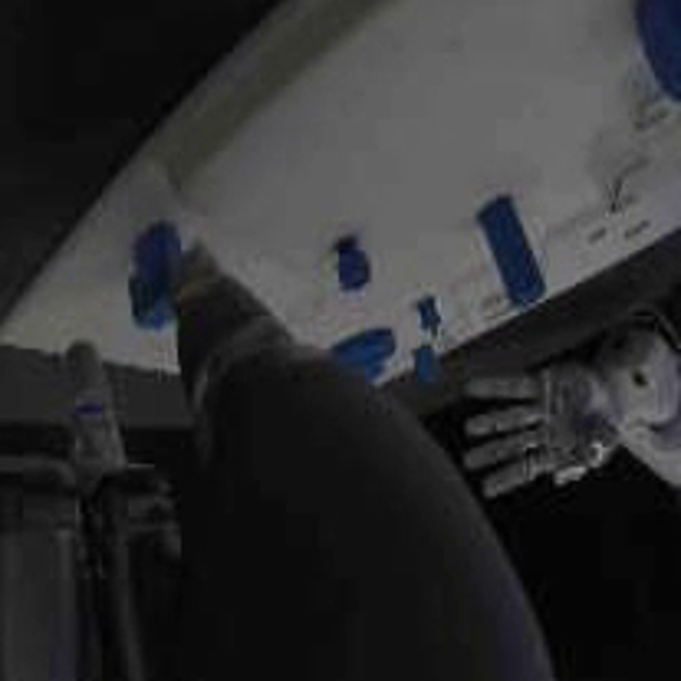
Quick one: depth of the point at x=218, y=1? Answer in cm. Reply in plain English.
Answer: Relative to the camera, the point at x=218, y=1 sits at a depth of 9.9 centimeters.
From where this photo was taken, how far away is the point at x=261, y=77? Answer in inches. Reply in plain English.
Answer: The depth of the point at x=261, y=77 is 4.2 inches.
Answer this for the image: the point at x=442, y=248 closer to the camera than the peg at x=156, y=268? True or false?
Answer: False.
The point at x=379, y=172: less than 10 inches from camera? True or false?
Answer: True.
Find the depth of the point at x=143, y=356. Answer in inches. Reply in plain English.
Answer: The point at x=143, y=356 sits 8.8 inches from the camera.
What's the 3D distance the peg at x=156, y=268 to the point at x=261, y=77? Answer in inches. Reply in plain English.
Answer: The real-world distance between the peg at x=156, y=268 and the point at x=261, y=77 is approximately 2.5 inches.
